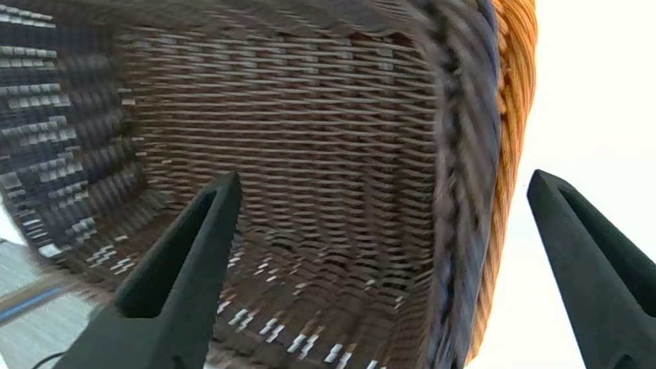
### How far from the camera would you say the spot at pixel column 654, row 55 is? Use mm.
222 mm.

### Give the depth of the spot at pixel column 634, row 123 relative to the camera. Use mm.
234 mm.

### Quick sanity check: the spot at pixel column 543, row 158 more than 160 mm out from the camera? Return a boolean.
True

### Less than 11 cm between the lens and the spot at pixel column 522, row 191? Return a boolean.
False

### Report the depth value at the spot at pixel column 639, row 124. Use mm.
233 mm.

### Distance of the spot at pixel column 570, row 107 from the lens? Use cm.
24.9 cm.

